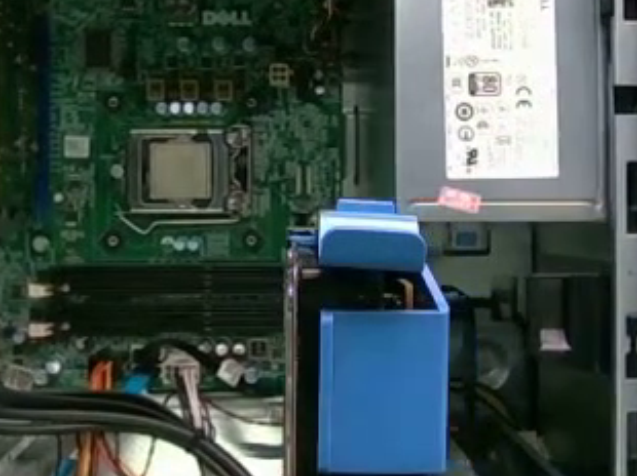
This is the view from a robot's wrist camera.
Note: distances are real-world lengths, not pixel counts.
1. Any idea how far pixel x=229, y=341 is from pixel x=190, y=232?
~0.062 m
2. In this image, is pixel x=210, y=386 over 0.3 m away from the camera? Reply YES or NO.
YES
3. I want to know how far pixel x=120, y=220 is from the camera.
~0.435 m
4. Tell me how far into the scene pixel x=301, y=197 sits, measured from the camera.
~0.441 m
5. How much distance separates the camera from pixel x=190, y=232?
~0.437 m
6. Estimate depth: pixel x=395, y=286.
~0.136 m
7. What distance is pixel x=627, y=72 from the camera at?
~0.297 m
